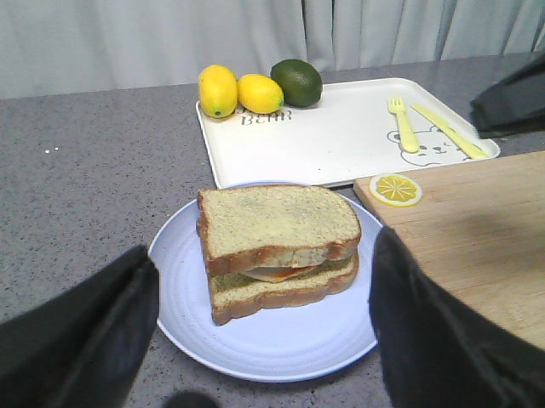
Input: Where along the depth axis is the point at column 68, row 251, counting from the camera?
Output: 41.0 centimetres
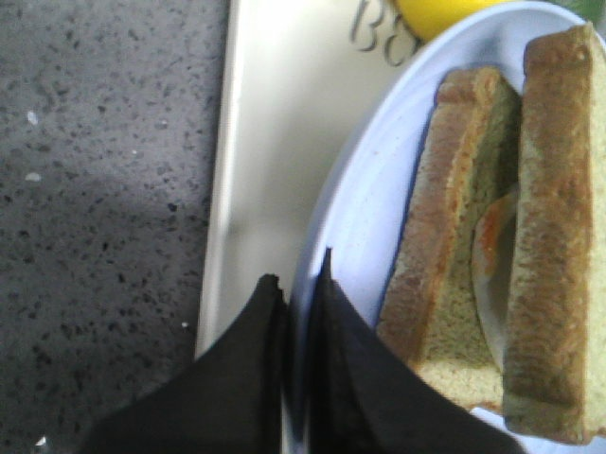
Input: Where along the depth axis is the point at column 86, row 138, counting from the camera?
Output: 13.9 centimetres
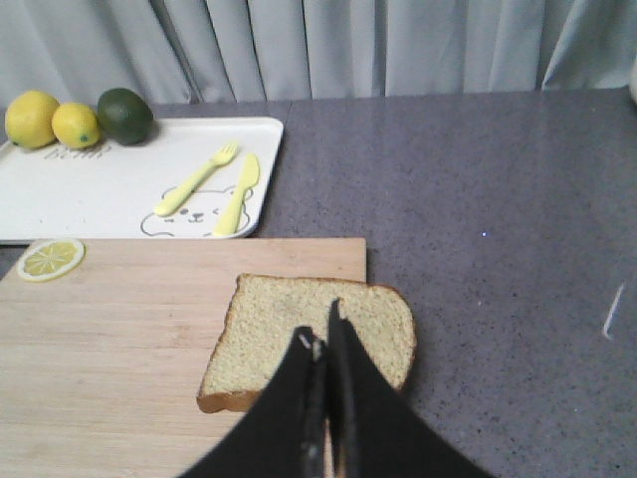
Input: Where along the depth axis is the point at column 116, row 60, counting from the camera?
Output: 74.0 centimetres
